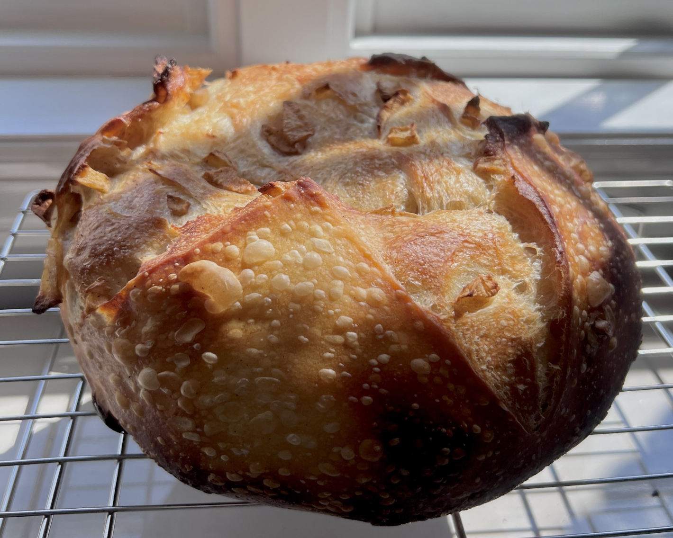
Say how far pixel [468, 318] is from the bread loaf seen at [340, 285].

4.6 cm

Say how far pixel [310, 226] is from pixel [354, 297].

3.0 cm

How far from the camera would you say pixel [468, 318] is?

32.9 cm

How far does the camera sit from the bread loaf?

32.4 cm

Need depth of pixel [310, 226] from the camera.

33.1 cm

